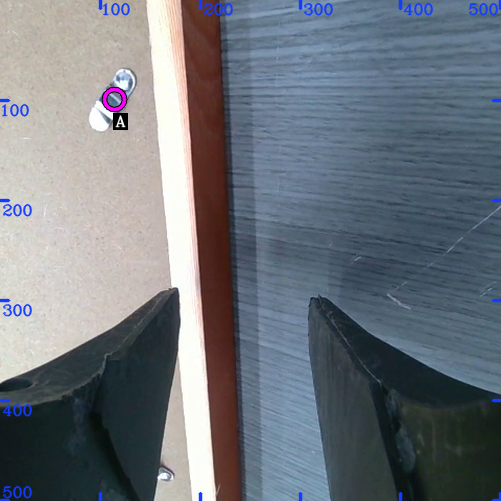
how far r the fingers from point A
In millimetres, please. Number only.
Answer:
95
